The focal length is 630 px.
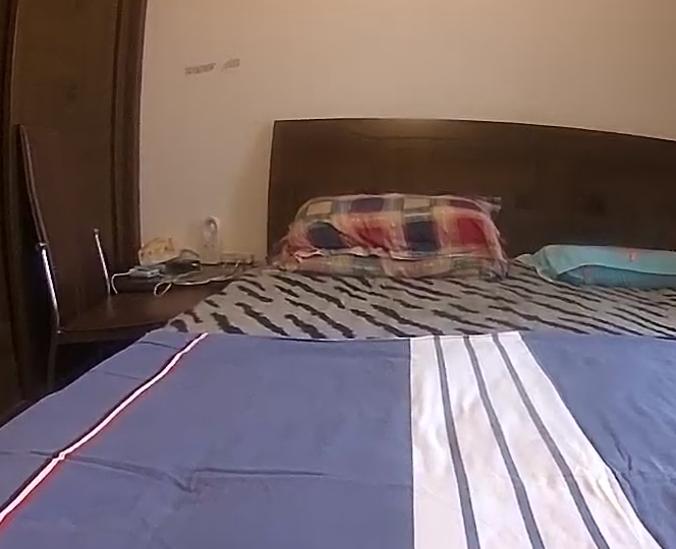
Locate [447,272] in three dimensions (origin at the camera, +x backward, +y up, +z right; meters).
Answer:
(-1.745, 0.007, 0.305)

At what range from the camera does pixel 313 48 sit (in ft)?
7.192

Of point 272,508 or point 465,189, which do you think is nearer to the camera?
point 272,508

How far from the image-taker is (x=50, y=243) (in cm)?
167.9

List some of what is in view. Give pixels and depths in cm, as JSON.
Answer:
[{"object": "bed", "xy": [279, 524], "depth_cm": 50.4}, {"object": "plaid pillow", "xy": [394, 234], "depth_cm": 180.5}]

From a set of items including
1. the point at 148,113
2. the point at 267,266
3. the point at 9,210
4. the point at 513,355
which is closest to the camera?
the point at 513,355

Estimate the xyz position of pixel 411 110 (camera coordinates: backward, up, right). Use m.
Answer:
(-2.168, 0.588, 0.243)

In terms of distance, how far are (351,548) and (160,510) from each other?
0.619 ft

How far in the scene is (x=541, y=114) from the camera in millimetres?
2102

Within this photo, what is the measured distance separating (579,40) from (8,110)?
1859mm

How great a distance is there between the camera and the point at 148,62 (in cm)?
228.7

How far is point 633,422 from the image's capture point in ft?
2.248

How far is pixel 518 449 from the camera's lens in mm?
629

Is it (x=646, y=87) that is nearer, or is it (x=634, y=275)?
(x=634, y=275)

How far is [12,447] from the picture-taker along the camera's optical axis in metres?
0.653

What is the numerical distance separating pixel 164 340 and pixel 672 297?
130.4cm

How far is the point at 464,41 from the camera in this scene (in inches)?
83.18

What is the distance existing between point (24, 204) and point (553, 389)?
4.882 feet
